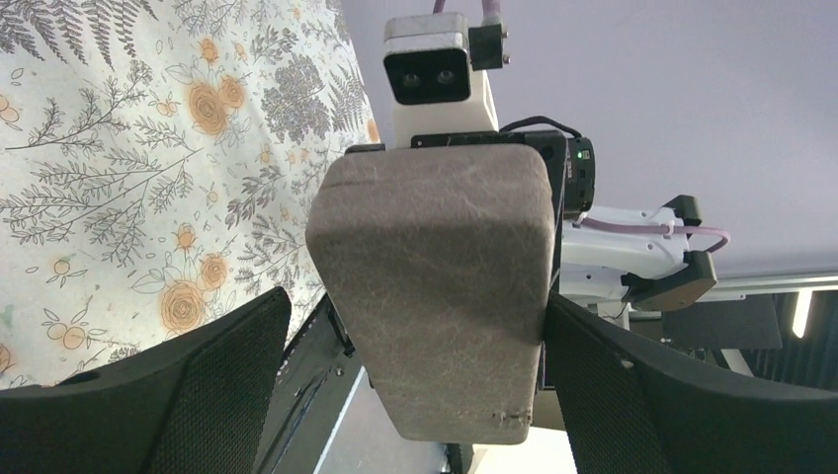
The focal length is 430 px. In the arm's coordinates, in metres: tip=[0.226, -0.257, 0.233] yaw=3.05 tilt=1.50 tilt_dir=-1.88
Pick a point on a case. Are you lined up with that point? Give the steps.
Case: at (435, 286)
Going straight down, the gripper lands at: (3, 343)
Gap right in the image ≈ -0.027 m (measured in the arm's xy plane; from this camera angle, the point appears right of the landing spot)
Gap up in the image ≈ -0.009 m (measured in the arm's xy plane; from this camera angle, the point appears above the landing spot)
Image right, in the arm's axes = (cos(yaw), sin(yaw)) = (cos(3.05), sin(3.05)) = (-0.996, 0.091)
Image up, in the arm's axes = (-sin(yaw), cos(yaw)) = (-0.091, -0.996)
Move = gap right · image right + gap up · image up = -0.027 · (-0.996, 0.091) + (-0.009) · (-0.091, -0.996) = (0.028, 0.007) m
Goal = tip + move = (0.226, -0.257) + (0.028, 0.007) = (0.254, -0.250) m
Length of the move = √(0.028² + 0.007²) = 0.029 m
Lined up (within 0.02 m)? 0.029 ≥ 0.02, so no
